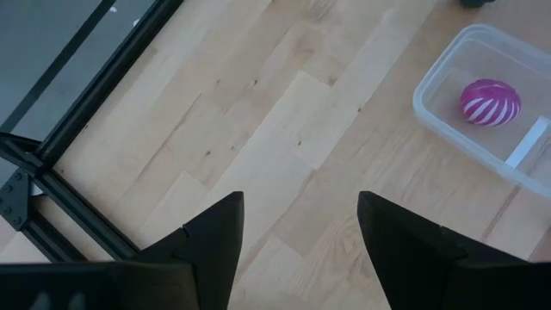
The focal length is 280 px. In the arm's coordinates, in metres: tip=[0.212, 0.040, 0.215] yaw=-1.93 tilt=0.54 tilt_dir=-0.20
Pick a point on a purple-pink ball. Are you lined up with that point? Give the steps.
Purple-pink ball: at (491, 99)
Going straight down, the gripper lands at: (305, 209)
Error right in the image ≈ 0.189 m
Error up in the image ≈ 0.107 m
Image right, in the arm's axes = (cos(yaw), sin(yaw)) = (cos(-1.93), sin(-1.93)) = (-0.352, -0.936)
Image up, in the arm's axes = (-sin(yaw), cos(yaw)) = (0.936, -0.352)
Move = error right · image right + error up · image up = 0.189 · (-0.352, -0.936) + 0.107 · (0.936, -0.352) = (0.034, -0.215) m
Goal = tip + move = (0.212, 0.040) + (0.034, -0.215) = (0.246, -0.175) m
Distance to move = √(0.034² + (-0.215)²) = 0.218 m
Lined up (within 0.02 m)? 0.218 ≥ 0.02, so no
